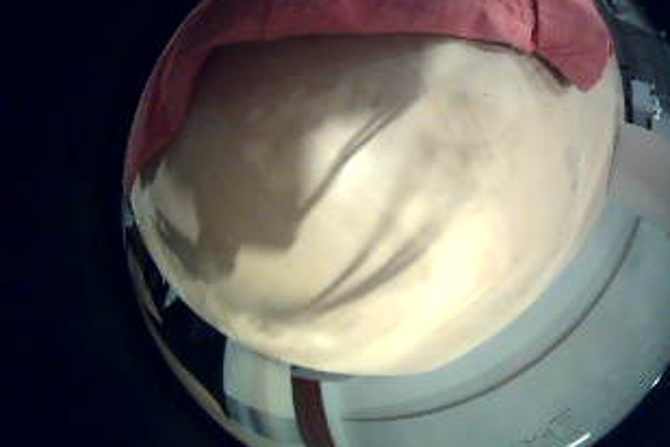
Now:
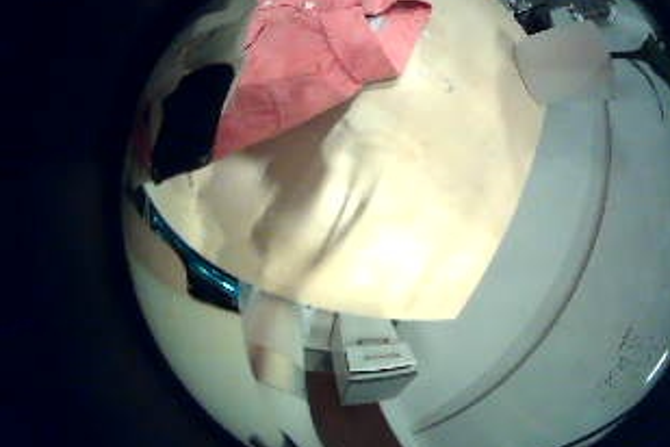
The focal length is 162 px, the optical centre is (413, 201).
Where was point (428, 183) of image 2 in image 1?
[485, 299]
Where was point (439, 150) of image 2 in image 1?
[519, 266]
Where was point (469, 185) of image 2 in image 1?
[518, 292]
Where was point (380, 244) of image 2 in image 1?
[399, 347]
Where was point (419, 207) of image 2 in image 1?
[461, 319]
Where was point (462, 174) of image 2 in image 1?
[520, 284]
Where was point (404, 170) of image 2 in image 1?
[471, 292]
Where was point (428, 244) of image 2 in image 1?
[447, 340]
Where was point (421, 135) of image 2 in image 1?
[516, 251]
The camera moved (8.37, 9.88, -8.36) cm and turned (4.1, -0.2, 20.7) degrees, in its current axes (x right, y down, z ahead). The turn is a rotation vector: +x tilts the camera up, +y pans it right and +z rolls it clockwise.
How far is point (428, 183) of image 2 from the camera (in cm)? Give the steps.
In image 1: (485, 299)
Lens distortion: too large to triangulate
Depth: about 21.4 cm
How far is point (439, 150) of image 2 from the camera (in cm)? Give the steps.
In image 1: (519, 266)
Lens distortion: too large to triangulate
Depth: about 21.1 cm
